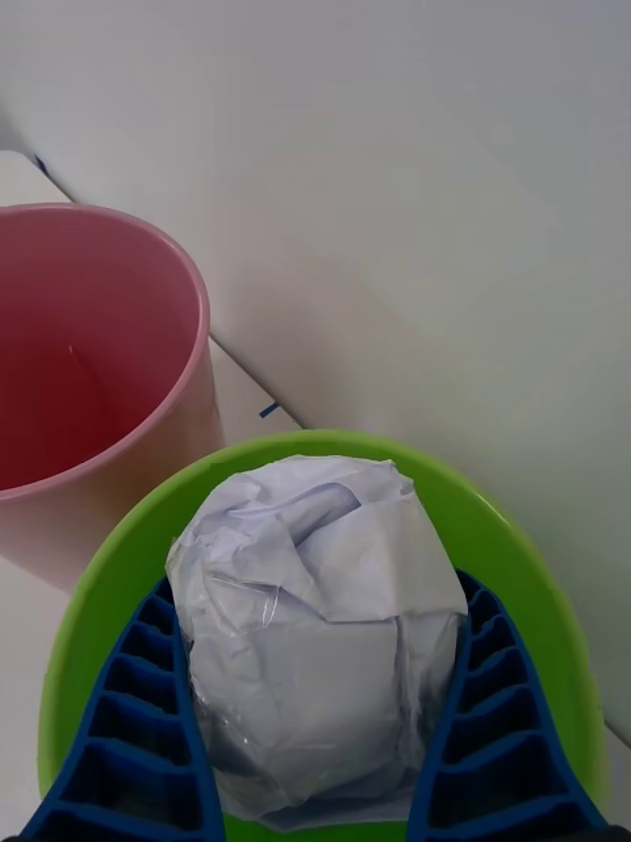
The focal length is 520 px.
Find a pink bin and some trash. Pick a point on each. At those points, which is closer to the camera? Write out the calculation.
Pink bin: at (105, 370), depth ≈ 35.4 cm
Trash: at (322, 636), depth ≈ 9.4 cm
Compare the depths: 9.4 < 35.4
Closer: trash
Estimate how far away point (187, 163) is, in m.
0.363
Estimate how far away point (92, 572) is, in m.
0.168
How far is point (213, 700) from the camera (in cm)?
9.5
